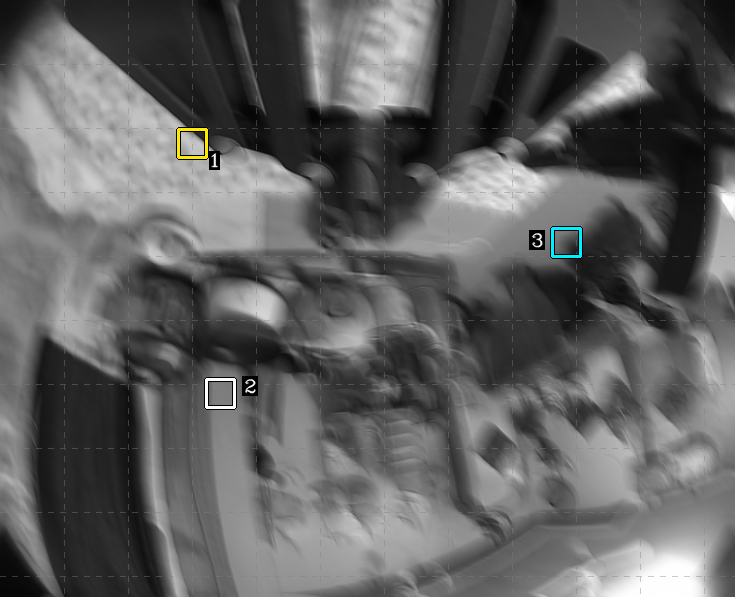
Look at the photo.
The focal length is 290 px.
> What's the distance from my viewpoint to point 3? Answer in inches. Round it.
Roughly 64 in
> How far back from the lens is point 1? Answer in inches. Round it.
Roughly 13 in
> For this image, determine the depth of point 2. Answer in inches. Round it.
Roughly 69 in
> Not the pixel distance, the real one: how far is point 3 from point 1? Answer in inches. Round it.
Roughly 83 in
